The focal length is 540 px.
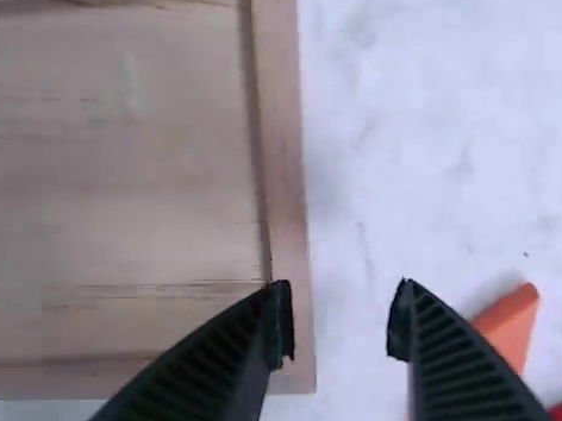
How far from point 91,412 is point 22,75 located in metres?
0.110

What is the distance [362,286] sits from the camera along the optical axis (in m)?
0.152

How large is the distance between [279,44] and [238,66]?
11 mm

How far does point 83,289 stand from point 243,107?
74 mm

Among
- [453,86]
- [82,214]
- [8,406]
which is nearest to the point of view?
[453,86]

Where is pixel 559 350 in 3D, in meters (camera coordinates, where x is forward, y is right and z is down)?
(0.153, 0.080, 0.040)

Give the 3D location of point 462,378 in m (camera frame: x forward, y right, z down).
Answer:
(0.093, 0.032, 0.029)

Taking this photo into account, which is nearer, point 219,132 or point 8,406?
point 219,132

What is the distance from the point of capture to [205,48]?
5.11 inches

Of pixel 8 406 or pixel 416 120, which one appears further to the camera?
pixel 8 406

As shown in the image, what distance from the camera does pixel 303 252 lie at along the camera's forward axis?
14.6 centimetres

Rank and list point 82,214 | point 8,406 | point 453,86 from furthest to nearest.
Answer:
point 8,406 → point 82,214 → point 453,86

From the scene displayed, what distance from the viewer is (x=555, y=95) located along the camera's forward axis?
0.124 metres

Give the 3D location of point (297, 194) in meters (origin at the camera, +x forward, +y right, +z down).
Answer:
(0.140, 0.004, -0.004)

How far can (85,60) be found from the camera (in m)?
0.133

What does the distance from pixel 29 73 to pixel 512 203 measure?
0.410 feet

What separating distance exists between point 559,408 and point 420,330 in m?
0.086

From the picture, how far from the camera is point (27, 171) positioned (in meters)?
0.148

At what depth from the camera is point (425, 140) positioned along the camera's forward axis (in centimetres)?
13.2

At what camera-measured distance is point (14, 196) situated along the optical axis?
0.497 feet

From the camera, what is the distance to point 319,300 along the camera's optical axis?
155mm

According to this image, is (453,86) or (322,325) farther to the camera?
(322,325)

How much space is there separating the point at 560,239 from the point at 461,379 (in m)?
0.065
